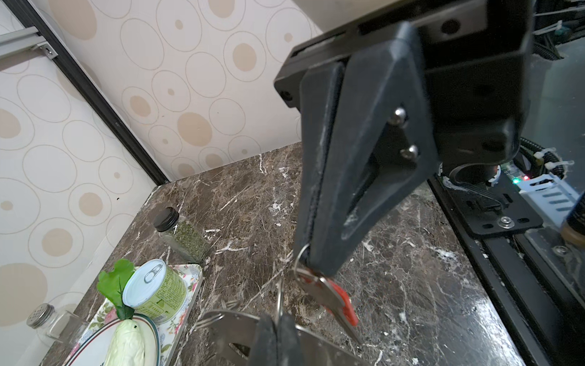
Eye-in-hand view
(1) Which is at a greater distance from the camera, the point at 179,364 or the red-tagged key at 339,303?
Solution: the point at 179,364
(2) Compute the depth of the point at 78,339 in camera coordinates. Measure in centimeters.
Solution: ~38.1 centimeters
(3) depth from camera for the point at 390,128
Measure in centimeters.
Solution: ~10.3 centimeters
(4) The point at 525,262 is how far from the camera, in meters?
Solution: ~0.285 meters
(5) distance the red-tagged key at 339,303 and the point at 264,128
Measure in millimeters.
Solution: ~628 millimeters
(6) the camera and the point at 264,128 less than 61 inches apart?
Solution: yes
